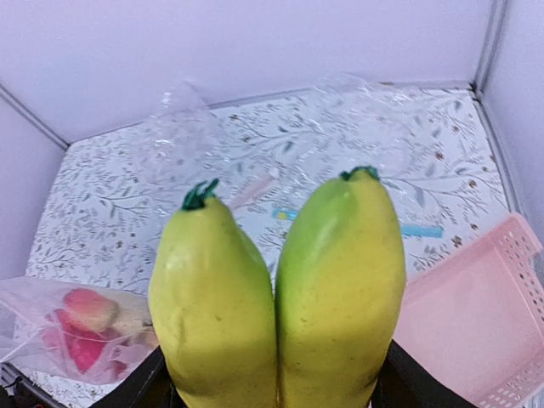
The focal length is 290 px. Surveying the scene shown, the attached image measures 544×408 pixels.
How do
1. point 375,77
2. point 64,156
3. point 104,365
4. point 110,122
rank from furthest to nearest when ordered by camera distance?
point 64,156 > point 110,122 > point 375,77 > point 104,365

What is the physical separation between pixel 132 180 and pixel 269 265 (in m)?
0.385

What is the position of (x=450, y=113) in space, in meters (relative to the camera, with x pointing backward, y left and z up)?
(-0.458, -0.332, 0.167)

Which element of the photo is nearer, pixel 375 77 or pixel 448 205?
pixel 448 205

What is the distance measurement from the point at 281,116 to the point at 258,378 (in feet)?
1.763

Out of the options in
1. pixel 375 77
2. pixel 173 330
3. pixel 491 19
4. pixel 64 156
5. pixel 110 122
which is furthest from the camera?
pixel 64 156

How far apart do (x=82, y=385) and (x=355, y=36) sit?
856 millimetres

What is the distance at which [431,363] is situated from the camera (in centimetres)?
30.2

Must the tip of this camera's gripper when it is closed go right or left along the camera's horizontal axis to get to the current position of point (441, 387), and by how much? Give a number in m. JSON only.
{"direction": "right", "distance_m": 0.042}

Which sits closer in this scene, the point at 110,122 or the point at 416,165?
the point at 416,165

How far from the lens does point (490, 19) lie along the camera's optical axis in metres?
0.348

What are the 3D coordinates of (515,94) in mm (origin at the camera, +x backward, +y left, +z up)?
(-364, -430, 191)

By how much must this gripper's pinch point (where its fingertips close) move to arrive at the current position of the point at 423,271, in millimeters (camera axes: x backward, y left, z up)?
(-263, -207, -43)

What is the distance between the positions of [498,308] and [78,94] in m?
0.983

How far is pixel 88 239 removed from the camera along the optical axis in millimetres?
565

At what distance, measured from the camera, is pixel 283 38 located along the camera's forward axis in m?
0.478

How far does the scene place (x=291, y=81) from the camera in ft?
1.870

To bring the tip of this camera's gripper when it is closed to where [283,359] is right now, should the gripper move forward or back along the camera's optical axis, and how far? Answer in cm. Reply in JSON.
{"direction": "back", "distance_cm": 3.0}

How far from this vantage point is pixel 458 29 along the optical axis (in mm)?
392

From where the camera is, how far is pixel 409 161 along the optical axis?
44.1 centimetres

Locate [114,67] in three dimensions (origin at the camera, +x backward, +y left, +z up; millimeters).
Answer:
(-541, 361, 306)

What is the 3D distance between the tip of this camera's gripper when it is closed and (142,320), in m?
0.297

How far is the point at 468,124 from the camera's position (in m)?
0.438

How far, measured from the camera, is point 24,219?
0.649m

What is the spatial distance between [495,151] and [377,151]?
22.7cm

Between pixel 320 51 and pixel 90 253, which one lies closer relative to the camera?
pixel 320 51

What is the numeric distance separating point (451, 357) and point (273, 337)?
1.230 ft
